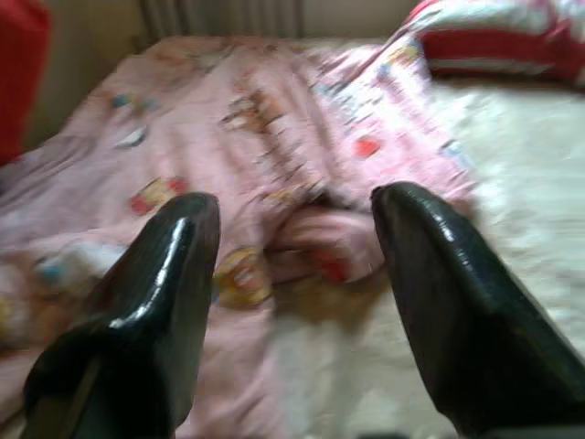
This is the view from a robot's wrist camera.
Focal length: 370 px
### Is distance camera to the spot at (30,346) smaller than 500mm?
yep

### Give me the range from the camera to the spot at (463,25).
roughly 843mm

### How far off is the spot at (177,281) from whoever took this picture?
roughly 62mm

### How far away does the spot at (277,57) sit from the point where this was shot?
roughly 1050mm

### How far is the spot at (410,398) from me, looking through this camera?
roughly 348mm

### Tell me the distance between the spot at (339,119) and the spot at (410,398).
roughly 539mm

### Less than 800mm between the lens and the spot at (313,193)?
yep

